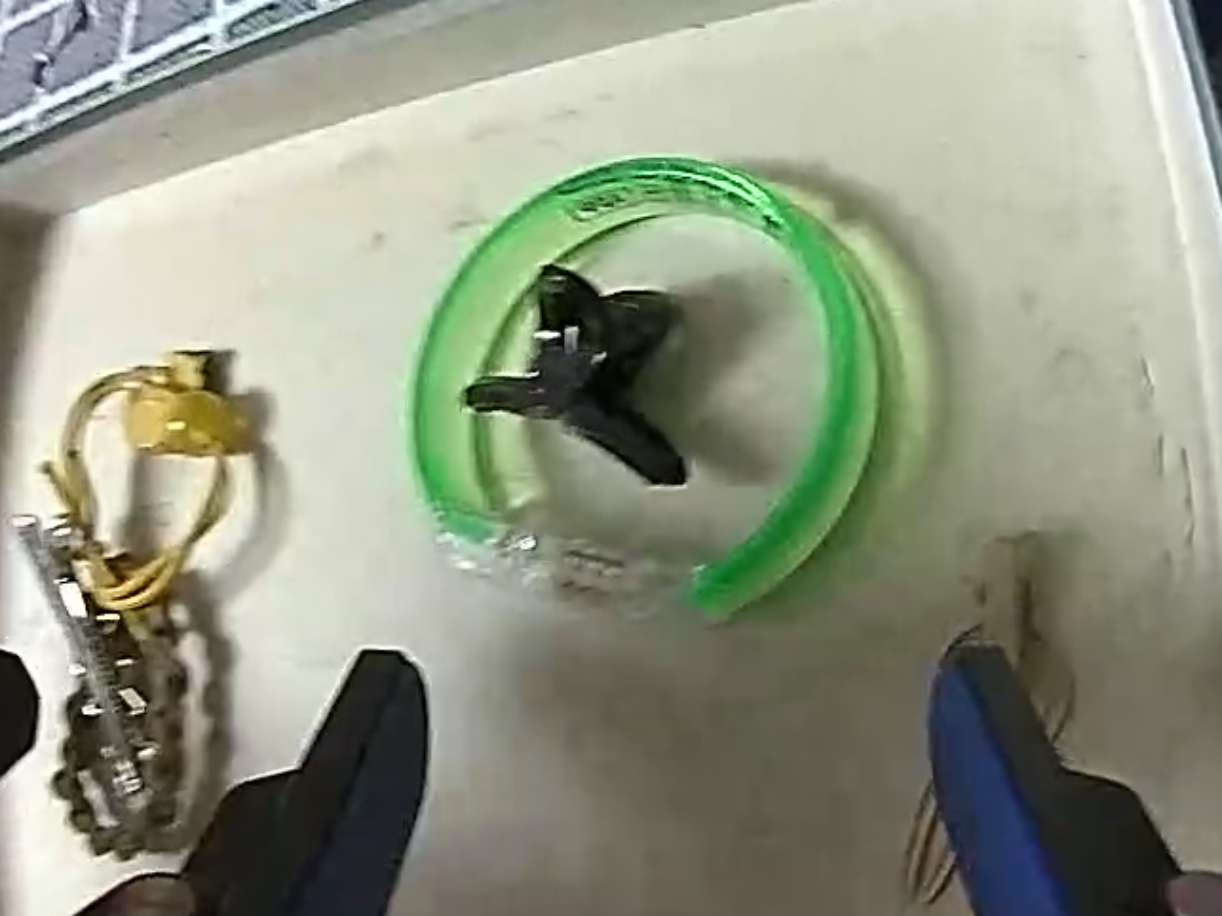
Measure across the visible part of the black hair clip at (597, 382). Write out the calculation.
True size ~ 2.4 cm
Edge pixels: (577, 433), (636, 290)
Size in the image = sqrt((636 - 577)**2 + (433 - 290)**2) = 155 px
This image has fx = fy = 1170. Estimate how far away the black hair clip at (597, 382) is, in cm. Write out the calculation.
Depth = focal length * true size / size in the image = 1170 * 2.4 / 155 = 18.1 cm
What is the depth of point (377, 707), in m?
0.105
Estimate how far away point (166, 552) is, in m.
0.228
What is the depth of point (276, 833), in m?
0.086
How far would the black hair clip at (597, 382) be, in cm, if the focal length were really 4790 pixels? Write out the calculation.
Depth = focal length * true size / size in the image = 4790 * 2.4 / 155 = 74.2 cm
